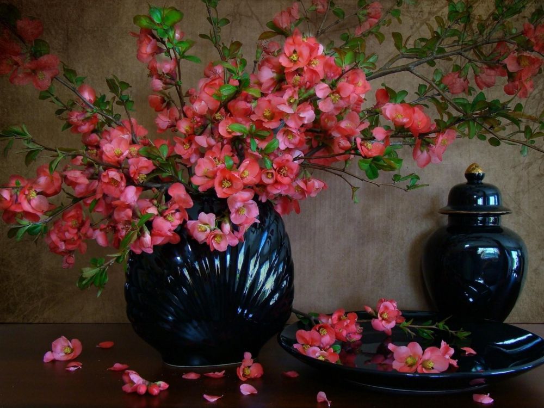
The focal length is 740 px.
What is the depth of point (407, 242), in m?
1.121
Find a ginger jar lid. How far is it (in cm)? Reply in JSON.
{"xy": [475, 196], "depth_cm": 101.4}
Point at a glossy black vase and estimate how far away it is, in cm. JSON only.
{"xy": [212, 292], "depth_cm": 84.9}
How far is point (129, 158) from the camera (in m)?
0.804
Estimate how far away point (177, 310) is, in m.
0.847
